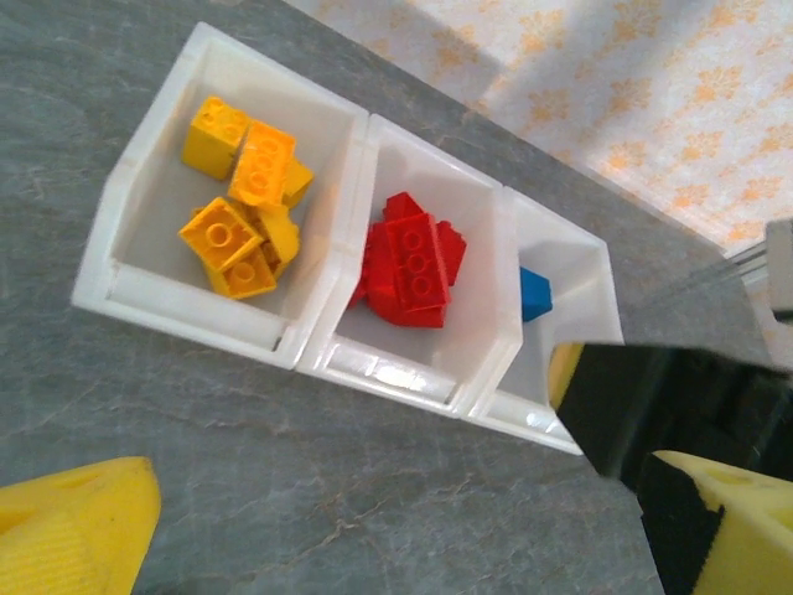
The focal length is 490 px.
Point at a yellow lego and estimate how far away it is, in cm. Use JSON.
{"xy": [218, 127], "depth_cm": 31.7}
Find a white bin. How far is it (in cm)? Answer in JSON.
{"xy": [141, 278], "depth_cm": 24.7}
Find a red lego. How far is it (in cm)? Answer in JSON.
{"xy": [423, 284], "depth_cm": 33.8}
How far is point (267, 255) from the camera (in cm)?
31.8
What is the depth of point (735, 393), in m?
0.170
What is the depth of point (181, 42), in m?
0.387
